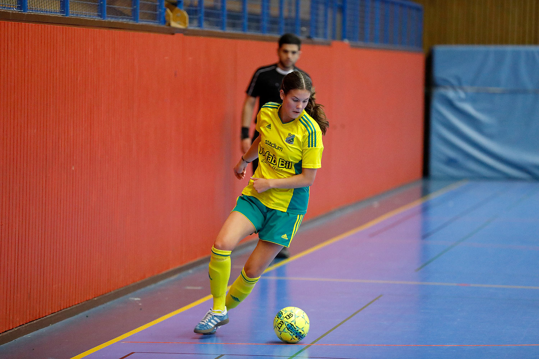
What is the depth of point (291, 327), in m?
9.336
